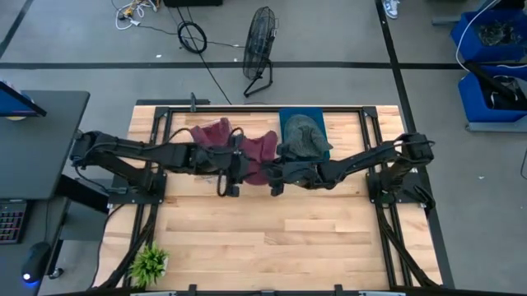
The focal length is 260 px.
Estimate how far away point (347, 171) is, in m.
0.737
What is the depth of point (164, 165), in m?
0.670
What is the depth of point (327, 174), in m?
0.766
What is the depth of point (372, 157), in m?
0.696
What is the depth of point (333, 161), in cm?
76.7
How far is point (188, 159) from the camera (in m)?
0.695
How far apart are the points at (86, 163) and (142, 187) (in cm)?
24.6
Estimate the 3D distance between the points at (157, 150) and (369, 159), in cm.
55.6
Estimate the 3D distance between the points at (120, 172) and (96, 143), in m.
0.184
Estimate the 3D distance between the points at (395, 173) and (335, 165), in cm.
22.3
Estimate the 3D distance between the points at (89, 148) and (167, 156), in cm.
21.2
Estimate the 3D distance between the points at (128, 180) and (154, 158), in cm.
28.7
